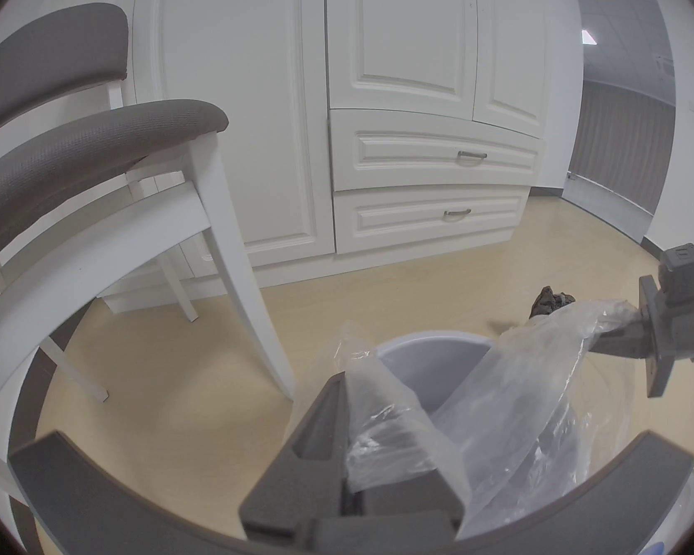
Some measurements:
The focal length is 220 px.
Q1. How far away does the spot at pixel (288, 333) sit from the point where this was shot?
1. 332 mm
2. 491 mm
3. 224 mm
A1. 2

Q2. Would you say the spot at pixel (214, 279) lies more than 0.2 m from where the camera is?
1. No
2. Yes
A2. 2

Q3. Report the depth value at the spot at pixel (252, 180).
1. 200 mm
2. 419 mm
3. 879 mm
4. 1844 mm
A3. 2

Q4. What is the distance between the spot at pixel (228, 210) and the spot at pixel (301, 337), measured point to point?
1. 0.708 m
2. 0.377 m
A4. 2

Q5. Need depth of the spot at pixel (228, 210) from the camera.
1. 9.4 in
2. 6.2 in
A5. 2

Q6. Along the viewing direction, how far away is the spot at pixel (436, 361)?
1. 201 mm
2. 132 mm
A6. 1

